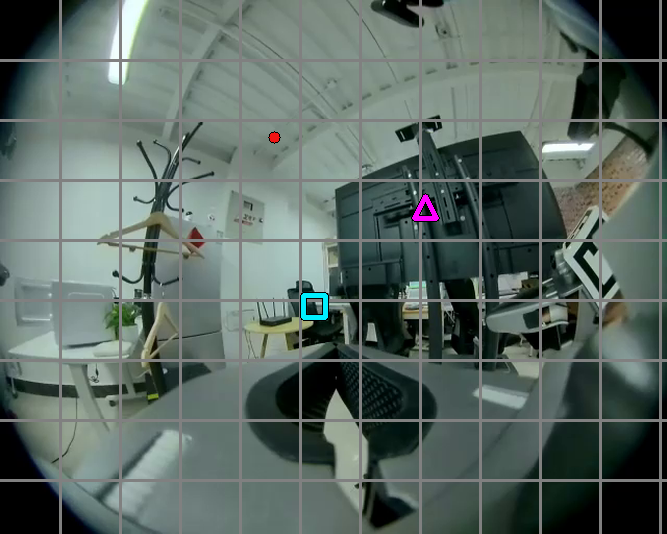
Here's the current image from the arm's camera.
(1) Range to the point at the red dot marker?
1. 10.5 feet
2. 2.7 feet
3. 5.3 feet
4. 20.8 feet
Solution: 3
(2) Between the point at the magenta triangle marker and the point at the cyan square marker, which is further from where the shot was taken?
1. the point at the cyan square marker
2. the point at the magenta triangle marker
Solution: 1
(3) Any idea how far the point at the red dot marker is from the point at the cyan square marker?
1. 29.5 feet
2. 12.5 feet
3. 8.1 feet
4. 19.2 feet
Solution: 3
